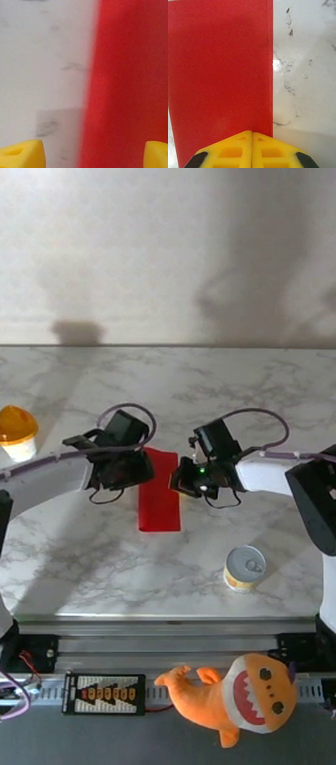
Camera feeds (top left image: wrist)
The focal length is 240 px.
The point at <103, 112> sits 0.14 metres from the camera.
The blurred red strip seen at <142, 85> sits 0.14 metres from the camera.
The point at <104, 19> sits 0.13 metres from the camera.
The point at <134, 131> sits 0.14 metres from the camera.
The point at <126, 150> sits 0.14 metres from the camera.
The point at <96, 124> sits 0.14 metres from the camera.
